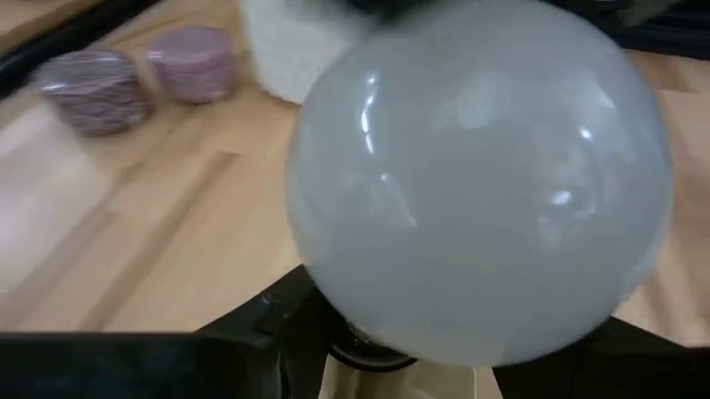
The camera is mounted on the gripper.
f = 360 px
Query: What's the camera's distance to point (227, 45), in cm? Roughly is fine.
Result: Roughly 28 centimetres.
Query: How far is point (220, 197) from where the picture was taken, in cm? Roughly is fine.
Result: Maybe 23 centimetres.
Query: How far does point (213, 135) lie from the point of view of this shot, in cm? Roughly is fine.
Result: 26 centimetres or so.
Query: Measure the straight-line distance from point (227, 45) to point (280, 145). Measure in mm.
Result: The distance is about 94 millimetres.
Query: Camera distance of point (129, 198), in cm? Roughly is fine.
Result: The depth is 22 centimetres.
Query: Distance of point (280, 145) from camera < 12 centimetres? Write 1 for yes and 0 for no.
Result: 0
